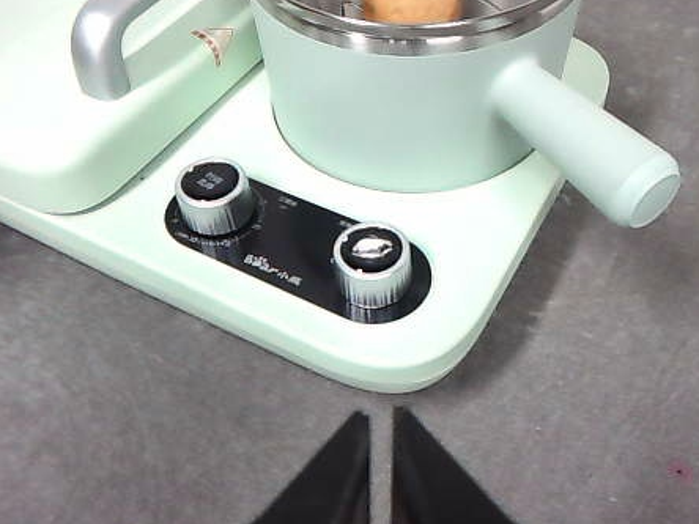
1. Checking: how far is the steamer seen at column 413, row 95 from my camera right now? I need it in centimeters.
About 30.2 centimeters
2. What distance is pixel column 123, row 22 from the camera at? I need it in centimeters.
About 33.6 centimeters
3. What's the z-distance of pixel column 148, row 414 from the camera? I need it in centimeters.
About 34.2 centimeters
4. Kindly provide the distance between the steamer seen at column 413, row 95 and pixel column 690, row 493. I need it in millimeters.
About 209 millimeters
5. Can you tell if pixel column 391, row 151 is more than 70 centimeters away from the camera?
No
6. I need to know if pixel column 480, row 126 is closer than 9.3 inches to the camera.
No
